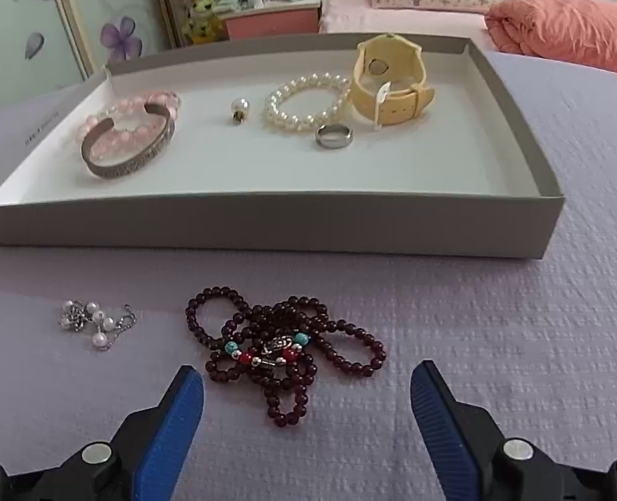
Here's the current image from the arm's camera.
closer to camera: the tray at (256, 224) or point (132, 114)?
Answer: tray at (256, 224)
Say whether the pearl trinket at (95, 319) sits closer to the lens than the desk at (607, 367) does. Answer yes or no.
Answer: No
is the red beads at (286, 350) further away than 30 centimetres from cam
Answer yes or no.
Answer: No
